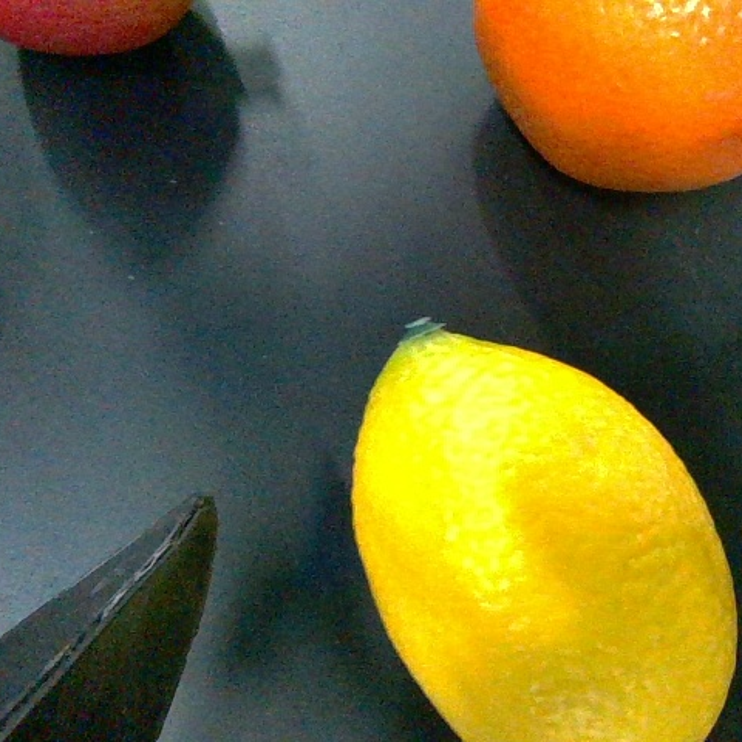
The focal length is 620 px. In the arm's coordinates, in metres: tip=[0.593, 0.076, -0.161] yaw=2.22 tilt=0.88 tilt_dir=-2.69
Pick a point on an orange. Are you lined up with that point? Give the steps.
Orange: at (673, 78)
Spot straight below the gripper: (473, 516)
Error right in the picture: about 0.036 m
Error up in the picture: about 0.084 m
Picture right, in the arm's axes = (cos(yaw), sin(yaw)) = (cos(2.22), sin(2.22)) = (-0.605, 0.797)
Picture up, in the arm's axes = (-sin(yaw), cos(yaw)) = (-0.797, -0.605)
Move = error right * picture right + error up * picture up = 0.036 * (-0.605, 0.797) + 0.084 * (-0.797, -0.605) = (-0.089, -0.022) m
Goal = tip + move = (0.593, 0.076) + (-0.089, -0.022) = (0.504, 0.054) m
Distance to move = sqrt((-0.089)^2 + (-0.022)^2) = 0.092 m
Lined up (within 0.02 m)? 0.092 >= 0.02, so no
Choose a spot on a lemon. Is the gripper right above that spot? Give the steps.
Lemon: at (540, 541)
Spot straight below the gripper: (473, 516)
Error right in the picture: about 0.005 m
Error up in the picture: about -0.005 m
Picture right, in the arm's axes = (cos(yaw), sin(yaw)) = (cos(2.22), sin(2.22)) = (-0.605, 0.797)
Picture up, in the arm's axes = (-sin(yaw), cos(yaw)) = (-0.797, -0.605)
Move = error right * picture right + error up * picture up = 0.005 * (-0.605, 0.797) + (-0.005) * (-0.797, -0.605) = (0.001, 0.007) m
Goal = tip + move = (0.593, 0.076) + (0.001, 0.007) = (0.594, 0.083) m
Distance to move = sqrt(0.001^2 + 0.007^2) = 0.007 m
Lined up (within 0.02 m)? 0.007 < 0.02, so yes
